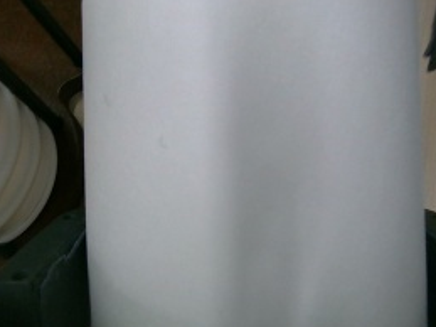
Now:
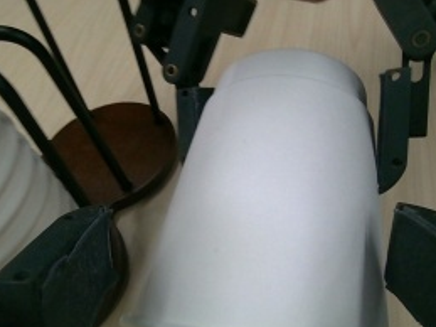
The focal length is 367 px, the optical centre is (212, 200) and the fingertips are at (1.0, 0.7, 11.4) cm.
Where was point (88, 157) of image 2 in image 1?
[27, 21]
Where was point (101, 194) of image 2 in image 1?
[48, 72]
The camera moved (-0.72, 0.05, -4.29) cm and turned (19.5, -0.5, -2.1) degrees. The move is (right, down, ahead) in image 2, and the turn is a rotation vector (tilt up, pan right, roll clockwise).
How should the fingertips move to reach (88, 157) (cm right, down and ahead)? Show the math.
In image 1: (27, 21)
Lens distortion: small
With the camera's turn undone = (27, 21) rotated by (-19.5, 0.5, 2.1) degrees = (53, 153)
Disparity in x = 53 - 88 = -35 px
Pixels from centre = 53 - 212 = -159 px
Depth = (focal length · move right - pixels from centre · move ahead) / disparity = (367 · (-0.72) - (-159) · (-4.29)) / (-35) = (-264.24 - 682.11) / (-35) = -946.35 / (-35) = 27.0 cm
Right of the camera = (x - centre x) · depth / focal length = (88 - 212) · 27.0 / 367 = -9.1 cm
Down from the camera = (y - centre y) · depth / focal length = (157 - 200) · 27.0 / 367 = -3.2 cm
From the fingertips = (right, down, depth) - fingertips = (-9.1, -3.2, 27.0) - (1.0, 0.7, 11.4) = (-10.1, -3.9, 15.6) cm
Is that point where the fingertips would close? no
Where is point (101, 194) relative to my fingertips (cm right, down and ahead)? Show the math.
In image 1: (48, 72)
Lens distortion: small
With the camera's turn undone = (48, 72) rotated by (-19.5, 0.5, 2.1) degrees = (64, 197)
Disparity in x = 64 - 101 = -37 px
Pixels from centre = 64 - 212 = -148 px
Depth = (focal length · move right - pixels from centre · move ahead) / disparity = (367 · (-0.72) - (-148) · (-4.29)) / (-37) = (-264.24 - 634.92) / (-37) = -899.16 / (-37) = 24.3 cm
Right of the camera = (x - centre x) · depth / focal length = (101 - 212) · 24.3 / 367 = -7.3 cm
Down from the camera = (y - centre y) · depth / focal length = (194 - 200) · 24.3 / 367 = -0.4 cm
From the fingertips = (right, down, depth) - fingertips = (-7.3, -0.4, 24.3) - (1.0, 0.7, 11.4) = (-8.3, -1.1, 12.9) cm
Is that point where the fingertips would close? no
